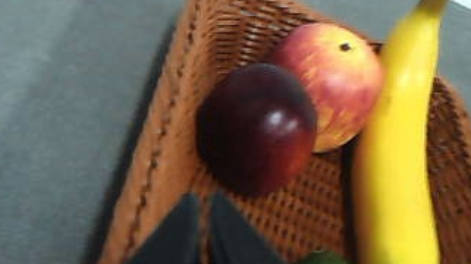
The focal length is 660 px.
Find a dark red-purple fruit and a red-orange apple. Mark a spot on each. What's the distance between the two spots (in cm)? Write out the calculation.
Dark red-purple fruit: pixel (257, 121), depth ≈ 32.8 cm
Red-orange apple: pixel (335, 65), depth ≈ 37.3 cm
Gap across the image ≈ 5.4 cm
Depth gap = 37.3 − 32.8 = 4.5 cm
Straight-line distance = √(gap across the image² + depth gap²) = √(5.4² + 4.5²) = 7.0 cm
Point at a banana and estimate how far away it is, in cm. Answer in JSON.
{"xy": [393, 220], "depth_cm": 34.0}
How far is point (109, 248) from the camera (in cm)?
23.4
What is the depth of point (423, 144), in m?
0.391
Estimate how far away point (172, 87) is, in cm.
31.6
